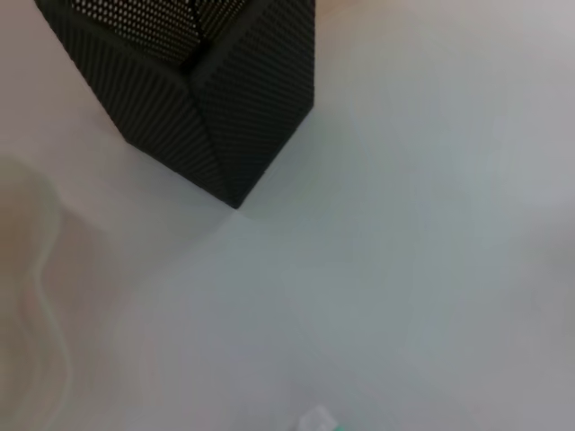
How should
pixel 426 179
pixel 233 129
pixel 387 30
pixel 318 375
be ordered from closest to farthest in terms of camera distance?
pixel 233 129, pixel 318 375, pixel 426 179, pixel 387 30

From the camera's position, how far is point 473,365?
0.23 m

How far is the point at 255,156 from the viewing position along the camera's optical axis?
0.24 meters

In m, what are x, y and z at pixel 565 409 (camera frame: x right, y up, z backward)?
(0.116, -0.078, -0.225)

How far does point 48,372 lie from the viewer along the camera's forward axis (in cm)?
24.0

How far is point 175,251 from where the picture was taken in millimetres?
257

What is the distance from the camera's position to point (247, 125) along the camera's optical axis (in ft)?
0.72

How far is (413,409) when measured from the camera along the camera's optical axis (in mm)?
228

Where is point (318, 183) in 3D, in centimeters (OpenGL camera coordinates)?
(1.8, 1.7, -26.6)

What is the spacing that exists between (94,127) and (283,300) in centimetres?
13.3

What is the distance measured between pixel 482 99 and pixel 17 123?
238 millimetres

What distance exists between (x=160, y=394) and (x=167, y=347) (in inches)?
0.77

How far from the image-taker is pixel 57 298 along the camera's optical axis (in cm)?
25.2

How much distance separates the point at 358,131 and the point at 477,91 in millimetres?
65

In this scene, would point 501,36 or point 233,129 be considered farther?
point 501,36

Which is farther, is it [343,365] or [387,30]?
[387,30]

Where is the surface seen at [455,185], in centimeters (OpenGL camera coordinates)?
(8.3, 1.5, -26.2)

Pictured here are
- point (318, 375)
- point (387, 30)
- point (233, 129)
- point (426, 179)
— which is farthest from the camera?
point (387, 30)

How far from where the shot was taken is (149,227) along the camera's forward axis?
0.860ft

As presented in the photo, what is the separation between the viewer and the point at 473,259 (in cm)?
24.9

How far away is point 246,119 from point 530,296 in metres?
0.14

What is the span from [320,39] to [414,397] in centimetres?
18.7
